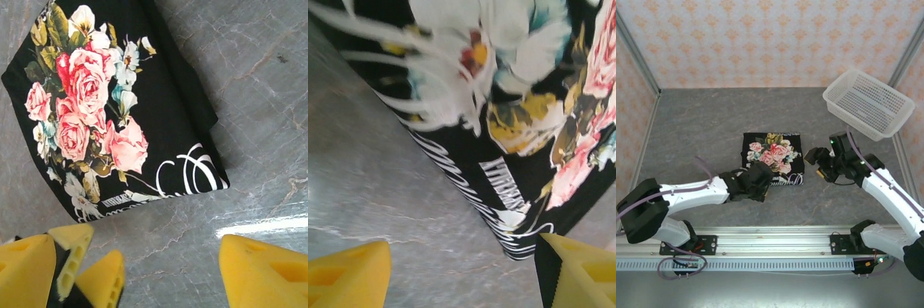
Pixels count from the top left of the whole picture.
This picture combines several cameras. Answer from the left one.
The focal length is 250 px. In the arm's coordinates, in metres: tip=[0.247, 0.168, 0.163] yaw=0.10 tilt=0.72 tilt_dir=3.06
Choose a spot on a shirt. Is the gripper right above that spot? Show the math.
Shirt: pixel (113, 109)
Where the gripper would land: (258, 150)
Error right in the picture ≈ -0.120 m
Error up in the picture ≈ 0.024 m
Picture right, in the arm's axes = (cos(yaw), sin(yaw)) = (cos(0.10), sin(0.10)) = (0.995, 0.100)
Picture up, in the arm's axes = (-sin(yaw), cos(yaw)) = (-0.100, 0.995)
Move = error right × picture right + error up × picture up = -0.120 × (0.995, 0.100) + 0.024 × (-0.100, 0.995) = (-0.122, 0.012) m
Target = tip + move = (0.247, 0.168) + (-0.122, 0.012) = (0.125, 0.180) m
Length of the move = √((-0.122)² + 0.012²) = 0.123 m
Lined up (within 0.02 m)? 0.123 ≥ 0.02, so no
